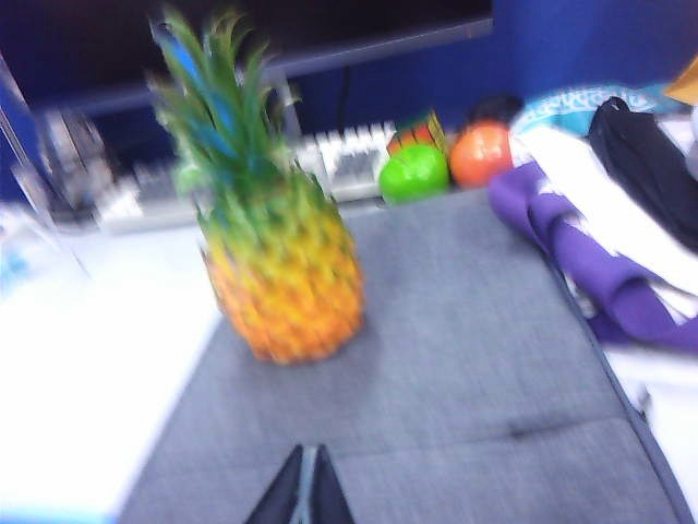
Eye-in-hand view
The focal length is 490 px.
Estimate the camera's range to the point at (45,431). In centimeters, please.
36.7 centimeters.

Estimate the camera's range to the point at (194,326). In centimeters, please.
45.4 centimeters.

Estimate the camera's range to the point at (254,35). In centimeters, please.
58.5 centimeters.

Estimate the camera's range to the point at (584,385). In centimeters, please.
27.0 centimeters.

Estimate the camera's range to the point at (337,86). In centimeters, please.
71.6 centimeters.

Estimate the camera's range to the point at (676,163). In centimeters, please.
40.1 centimeters.

